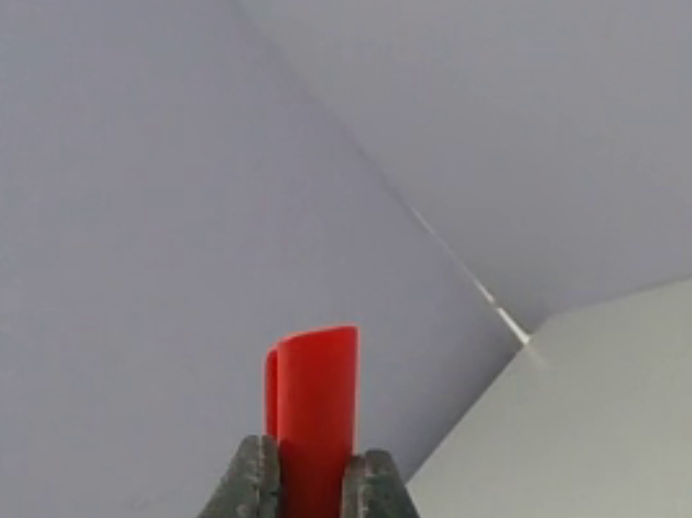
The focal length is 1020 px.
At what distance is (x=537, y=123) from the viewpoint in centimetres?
81.8

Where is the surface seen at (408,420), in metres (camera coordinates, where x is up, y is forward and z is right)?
(-0.153, 0.950, 0.058)

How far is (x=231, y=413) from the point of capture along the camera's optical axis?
0.873 m

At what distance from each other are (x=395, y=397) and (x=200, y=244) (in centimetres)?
22.9

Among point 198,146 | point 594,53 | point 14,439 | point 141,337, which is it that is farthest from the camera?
point 198,146

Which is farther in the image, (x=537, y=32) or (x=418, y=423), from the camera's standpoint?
(x=418, y=423)

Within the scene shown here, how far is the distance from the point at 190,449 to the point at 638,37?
0.476m

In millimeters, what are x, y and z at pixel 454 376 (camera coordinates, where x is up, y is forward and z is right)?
(-115, 984, 106)

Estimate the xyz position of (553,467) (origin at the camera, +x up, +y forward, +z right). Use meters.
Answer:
(-0.147, 0.705, 0.146)

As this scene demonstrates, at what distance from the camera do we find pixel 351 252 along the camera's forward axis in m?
0.962

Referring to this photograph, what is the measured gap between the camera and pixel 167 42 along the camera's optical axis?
0.924 m

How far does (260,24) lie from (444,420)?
41.0 cm

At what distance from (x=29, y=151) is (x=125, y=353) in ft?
0.597

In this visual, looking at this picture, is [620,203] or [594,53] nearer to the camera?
[594,53]

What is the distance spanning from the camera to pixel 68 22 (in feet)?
2.910

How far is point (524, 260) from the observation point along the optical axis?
0.942 metres

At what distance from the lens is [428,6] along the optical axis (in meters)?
0.814

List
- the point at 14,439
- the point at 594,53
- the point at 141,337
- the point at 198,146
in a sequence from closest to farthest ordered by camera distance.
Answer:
the point at 594,53
the point at 14,439
the point at 141,337
the point at 198,146

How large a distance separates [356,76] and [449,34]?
133mm

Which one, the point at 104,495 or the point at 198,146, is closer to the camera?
the point at 104,495

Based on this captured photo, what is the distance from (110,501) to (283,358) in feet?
2.349

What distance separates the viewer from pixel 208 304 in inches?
34.90

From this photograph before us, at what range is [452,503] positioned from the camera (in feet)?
2.541
